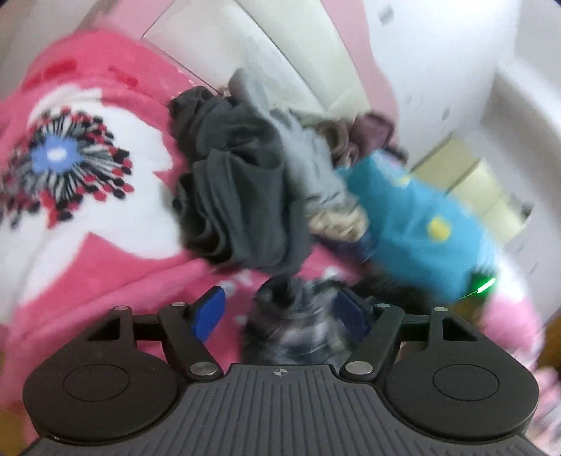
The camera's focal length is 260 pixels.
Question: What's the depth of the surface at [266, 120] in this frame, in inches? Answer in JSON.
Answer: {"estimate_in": 10.6}

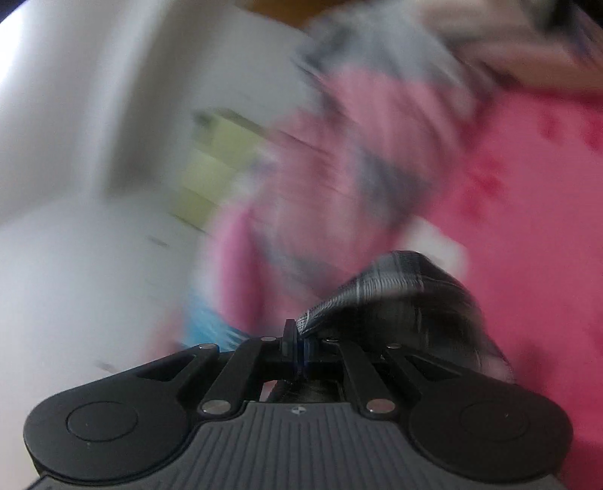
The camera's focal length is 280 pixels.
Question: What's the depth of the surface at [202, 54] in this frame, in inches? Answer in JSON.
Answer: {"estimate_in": 79.0}

